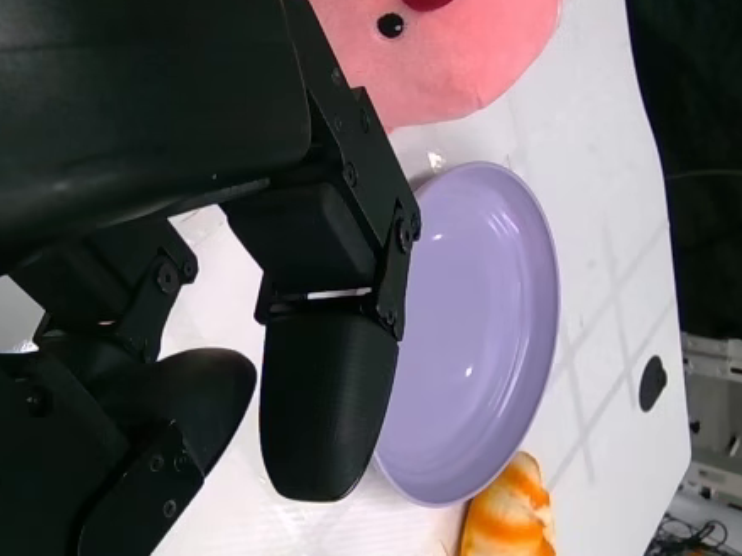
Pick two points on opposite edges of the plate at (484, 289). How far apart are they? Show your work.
Physical size ≈ 20.6 cm
Edge pixels: (449, 505), (502, 167)
Size in pixels = √((502 - 449)² + (505 - 167)²) = 342 px
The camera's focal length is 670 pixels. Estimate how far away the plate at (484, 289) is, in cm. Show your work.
Distance = focal length · physical size / size in pixels = 670 · 20.6 / 342 = 40.4 cm
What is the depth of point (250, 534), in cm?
32.7
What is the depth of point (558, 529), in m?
0.58
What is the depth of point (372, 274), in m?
0.13
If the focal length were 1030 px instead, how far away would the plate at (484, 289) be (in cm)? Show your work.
Distance = focal length · physical size / size in pixels = 1030 · 20.6 / 342 = 62.0 cm
